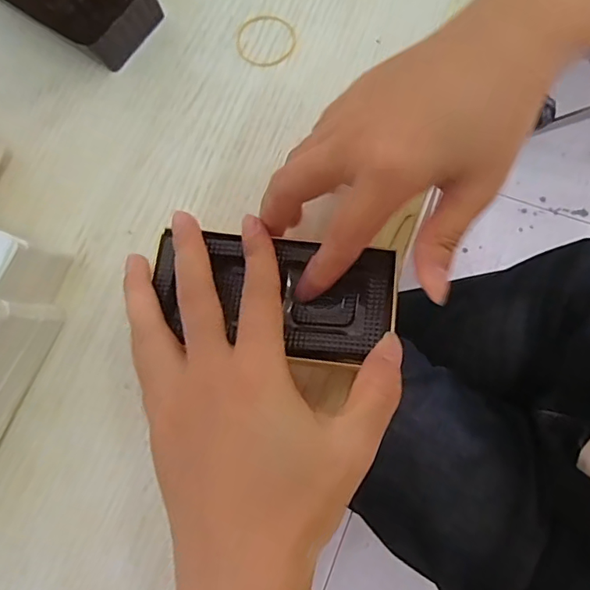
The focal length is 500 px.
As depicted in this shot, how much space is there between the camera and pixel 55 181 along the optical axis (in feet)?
0.982

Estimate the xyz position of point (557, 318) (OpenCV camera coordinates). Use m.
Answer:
(0.209, 0.018, 0.369)

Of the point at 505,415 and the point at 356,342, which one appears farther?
the point at 505,415

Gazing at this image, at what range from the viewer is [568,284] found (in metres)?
0.386

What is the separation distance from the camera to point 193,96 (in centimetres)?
29.3

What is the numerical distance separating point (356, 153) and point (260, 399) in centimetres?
10.3

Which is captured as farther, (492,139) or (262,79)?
(262,79)

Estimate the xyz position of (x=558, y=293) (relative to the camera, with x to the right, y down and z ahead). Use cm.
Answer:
(21.8, -0.2, 38.4)

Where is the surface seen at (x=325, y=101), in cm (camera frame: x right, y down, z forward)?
(1.9, -11.0, 27.8)

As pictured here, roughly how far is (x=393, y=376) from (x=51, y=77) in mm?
273

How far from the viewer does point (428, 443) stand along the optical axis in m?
0.331

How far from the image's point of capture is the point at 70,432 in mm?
270

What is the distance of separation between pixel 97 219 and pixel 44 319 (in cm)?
6.1

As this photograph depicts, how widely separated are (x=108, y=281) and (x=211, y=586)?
166mm

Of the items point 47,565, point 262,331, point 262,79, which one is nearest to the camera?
point 262,331

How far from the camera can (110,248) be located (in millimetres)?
286

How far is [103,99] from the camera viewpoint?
1.005ft

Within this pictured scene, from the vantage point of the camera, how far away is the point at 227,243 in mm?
240

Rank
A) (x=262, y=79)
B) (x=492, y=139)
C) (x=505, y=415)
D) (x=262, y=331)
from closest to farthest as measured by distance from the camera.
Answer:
(x=492, y=139) → (x=262, y=331) → (x=262, y=79) → (x=505, y=415)

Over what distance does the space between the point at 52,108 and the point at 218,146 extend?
0.105 metres

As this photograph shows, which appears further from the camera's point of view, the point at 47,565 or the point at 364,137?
the point at 47,565

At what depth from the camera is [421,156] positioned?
0.597 ft

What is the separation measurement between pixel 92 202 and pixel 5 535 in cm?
17.3
